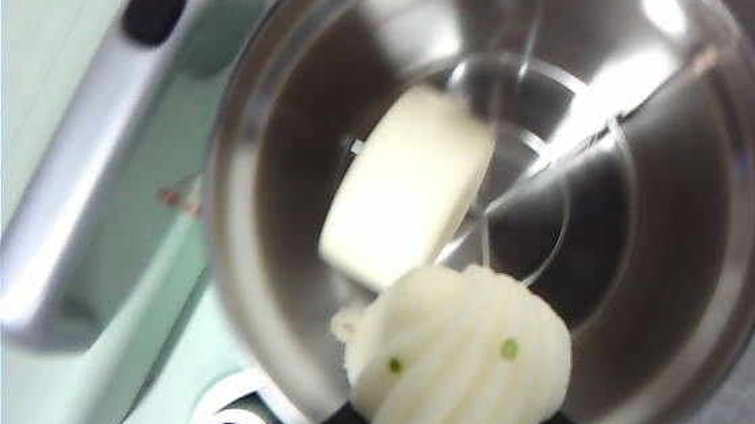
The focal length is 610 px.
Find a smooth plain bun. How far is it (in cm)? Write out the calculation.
Pixel: (405, 187)
Opposite edges: (354, 159), (462, 220)
Apparent span = √((462 − 354)² + (220 − 159)²) = 124 px
Physical span ≈ 3.7 cm
Depth = focal length × physical span ÷ apparent span = 610 × 3.7 ÷ 124 = 18.2 cm
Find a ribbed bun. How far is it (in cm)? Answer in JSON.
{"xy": [459, 409], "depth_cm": 10.2}
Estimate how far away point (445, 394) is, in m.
0.10
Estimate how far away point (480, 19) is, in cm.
19.5
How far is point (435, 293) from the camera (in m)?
0.11
